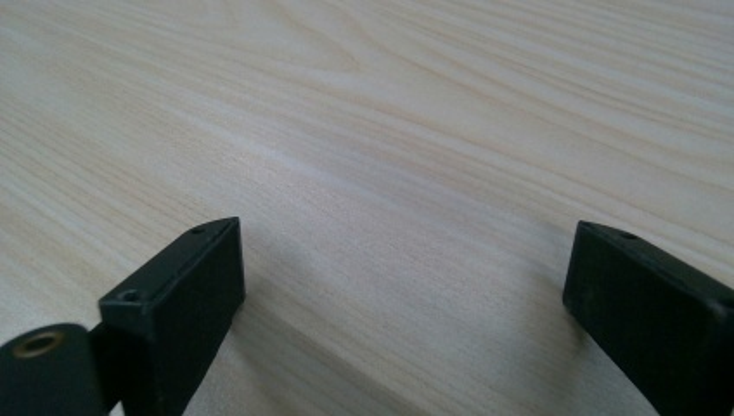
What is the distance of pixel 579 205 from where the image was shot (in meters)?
0.113

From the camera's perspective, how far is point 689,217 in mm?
110

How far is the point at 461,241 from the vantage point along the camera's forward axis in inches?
4.25

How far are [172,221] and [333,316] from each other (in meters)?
0.057

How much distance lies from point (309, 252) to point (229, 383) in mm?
38

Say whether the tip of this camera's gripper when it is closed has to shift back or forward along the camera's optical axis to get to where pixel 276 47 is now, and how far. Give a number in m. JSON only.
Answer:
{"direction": "forward", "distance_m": 0.035}

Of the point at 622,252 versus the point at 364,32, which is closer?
the point at 622,252

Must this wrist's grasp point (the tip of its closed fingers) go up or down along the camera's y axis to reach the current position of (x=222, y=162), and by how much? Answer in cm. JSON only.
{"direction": "up", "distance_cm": 2.1}

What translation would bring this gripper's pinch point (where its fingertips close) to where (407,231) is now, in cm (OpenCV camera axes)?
(0.3, 0.0, -0.3)

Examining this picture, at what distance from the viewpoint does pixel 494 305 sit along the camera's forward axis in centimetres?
9.9

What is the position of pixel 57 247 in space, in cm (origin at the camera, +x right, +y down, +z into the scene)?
(-8.9, 1.1, 10.8)

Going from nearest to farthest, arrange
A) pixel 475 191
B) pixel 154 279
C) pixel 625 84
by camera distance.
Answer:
1. pixel 154 279
2. pixel 475 191
3. pixel 625 84

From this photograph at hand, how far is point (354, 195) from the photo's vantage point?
0.379 ft

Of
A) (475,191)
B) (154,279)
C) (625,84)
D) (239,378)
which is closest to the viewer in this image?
(154,279)

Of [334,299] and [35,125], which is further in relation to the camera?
[35,125]

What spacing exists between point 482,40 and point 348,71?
5.5cm

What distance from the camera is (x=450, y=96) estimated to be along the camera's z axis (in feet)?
0.440

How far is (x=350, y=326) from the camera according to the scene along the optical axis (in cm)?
9.7

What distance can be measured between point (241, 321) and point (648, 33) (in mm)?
182

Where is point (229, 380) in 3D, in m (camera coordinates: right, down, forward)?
(-0.033, 0.042, 0.092)

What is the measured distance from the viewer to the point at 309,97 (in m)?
0.135

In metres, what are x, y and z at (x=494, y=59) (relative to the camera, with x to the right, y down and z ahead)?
(0.049, -0.056, 0.143)

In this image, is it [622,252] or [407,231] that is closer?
[622,252]

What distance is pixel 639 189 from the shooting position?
11.5 cm

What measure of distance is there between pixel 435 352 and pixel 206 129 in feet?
0.333

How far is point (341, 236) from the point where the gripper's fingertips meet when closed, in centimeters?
1.6
